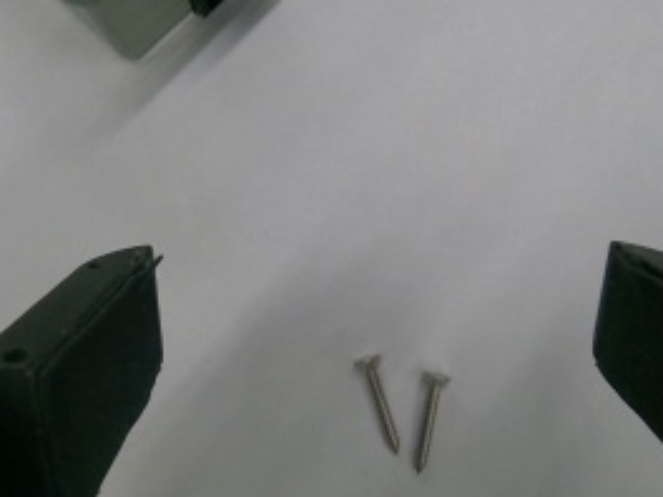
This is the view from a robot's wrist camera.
Q: Is the spot at pixel column 174, row 74 less than 200mm away from where the picture was taken?
A: yes
Q: what depth is the worktop at column 490, row 129 at
A: Estimated at 153mm.
Q: Is the spot at pixel column 46, row 76 in excess of 350mm from the lens?
A: no
Q: Work out whether the spot at pixel column 480, row 332 or the spot at pixel column 6, row 490 is the more distant one.
A: The spot at pixel column 480, row 332 lies farther out.
Q: Tell me the distance from the camera to the spot at pixel column 179, row 402.
A: Its depth is about 139mm.
